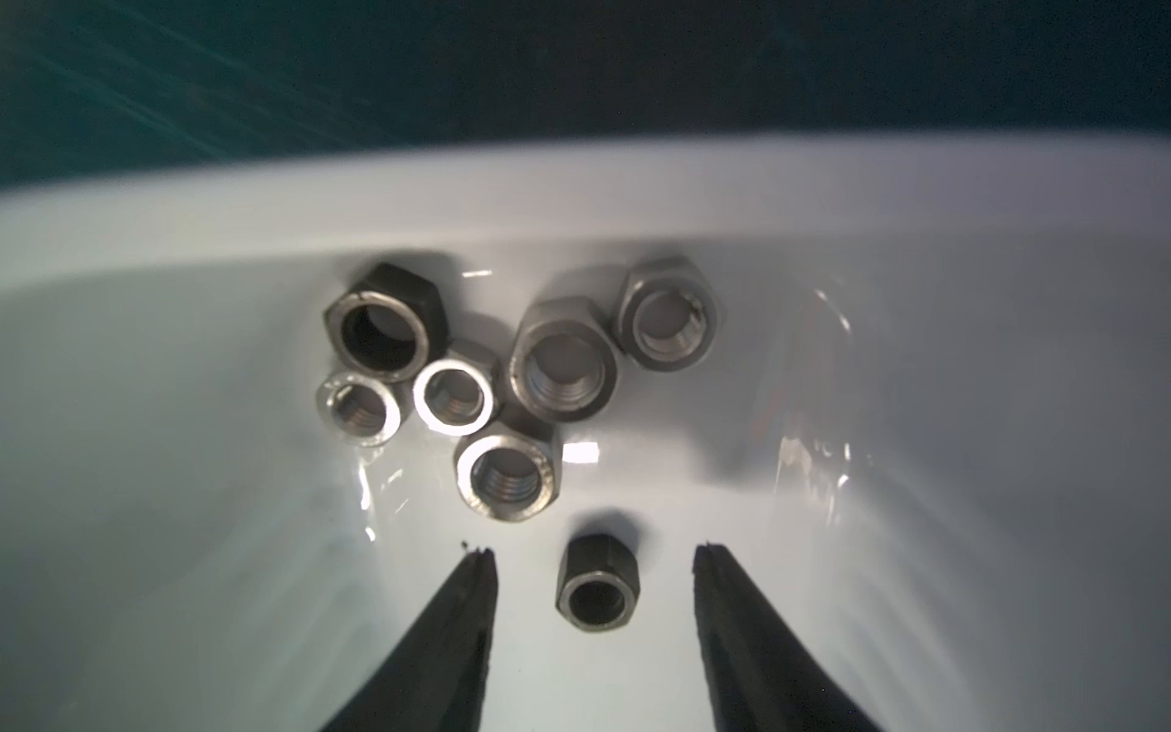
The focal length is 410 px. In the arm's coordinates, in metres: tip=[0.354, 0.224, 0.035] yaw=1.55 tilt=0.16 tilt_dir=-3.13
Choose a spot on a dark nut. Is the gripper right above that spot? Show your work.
Dark nut: pixel (599, 589)
Going straight down, the gripper lands at: (585, 557)
Gap right in the image ≈ 0.003 m
Gap up in the image ≈ -0.010 m
Image right, in the arm's axes = (cos(yaw), sin(yaw)) = (cos(1.55), sin(1.55)) = (0.021, 1.000)
Image up, in the arm's axes = (-sin(yaw), cos(yaw)) = (-1.000, 0.021)
Move = gap right × image right + gap up × image up = 0.003 × (0.021, 1.000) + (-0.010) × (-1.000, 0.021) = (0.010, 0.003) m
New position = tip + move = (0.354, 0.224) + (0.010, 0.003) = (0.364, 0.227) m
Length of the move = √(0.010² + 0.003²) = 0.010 m
Lined up (within 0.02 m)? 0.010 < 0.02, so yes
